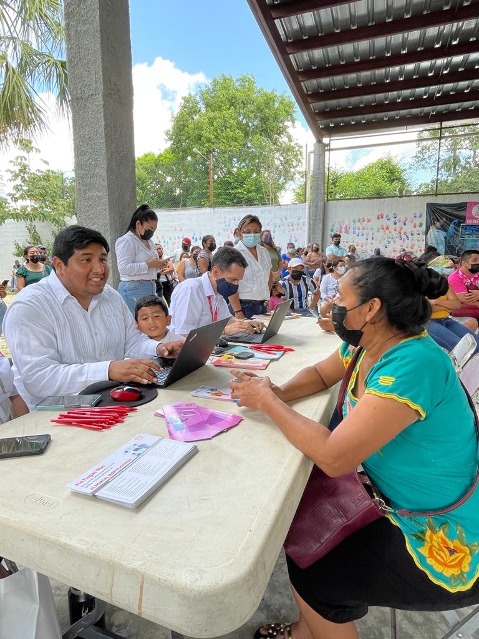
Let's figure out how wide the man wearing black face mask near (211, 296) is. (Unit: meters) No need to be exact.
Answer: 0.5
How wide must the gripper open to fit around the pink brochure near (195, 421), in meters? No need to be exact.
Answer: 0.1
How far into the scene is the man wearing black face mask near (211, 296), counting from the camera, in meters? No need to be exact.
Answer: 2.5
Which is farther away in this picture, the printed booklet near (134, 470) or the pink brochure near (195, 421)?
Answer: pink brochure
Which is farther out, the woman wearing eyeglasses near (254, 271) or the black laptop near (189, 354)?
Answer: woman wearing eyeglasses
